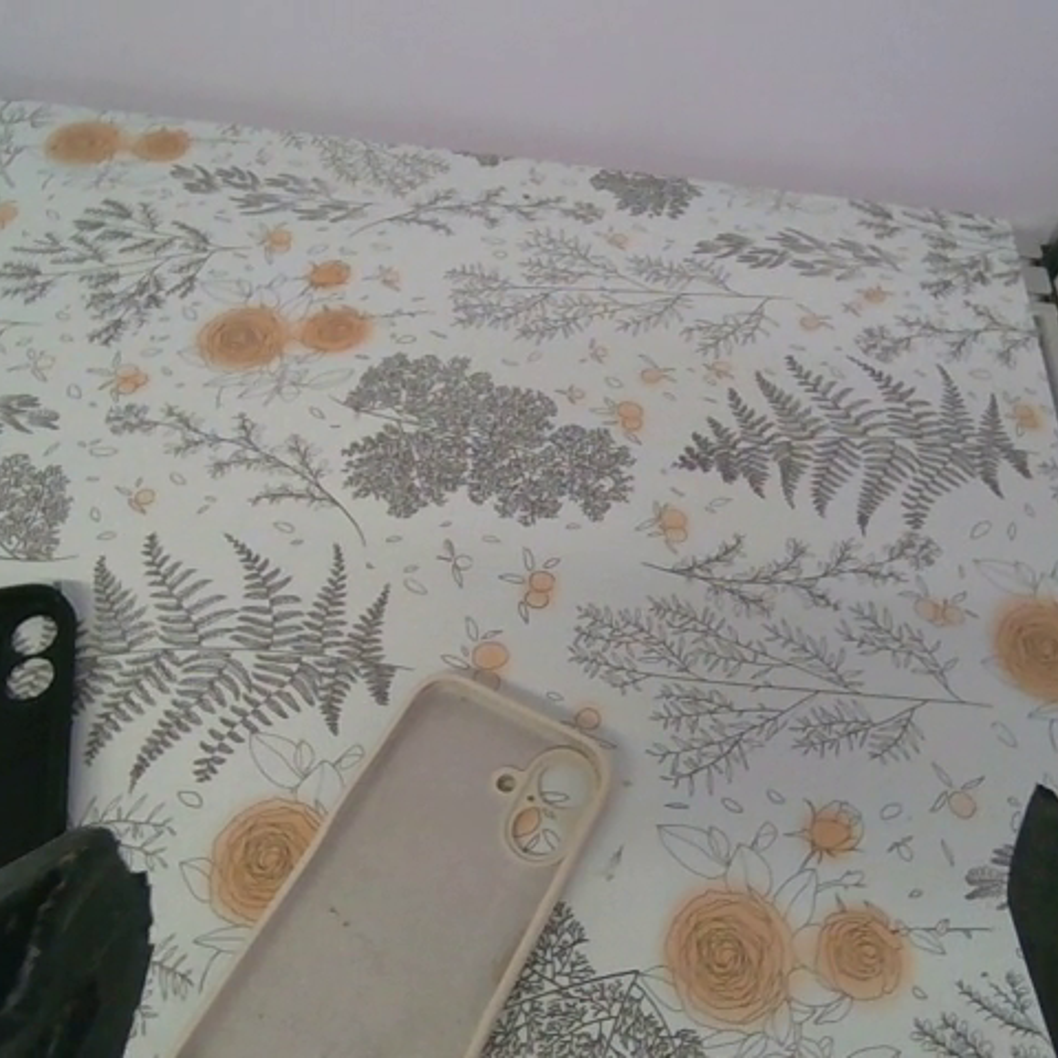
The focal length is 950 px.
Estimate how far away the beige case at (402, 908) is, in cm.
29.8
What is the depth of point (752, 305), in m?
0.46
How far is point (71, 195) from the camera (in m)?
0.48
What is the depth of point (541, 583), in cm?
36.5
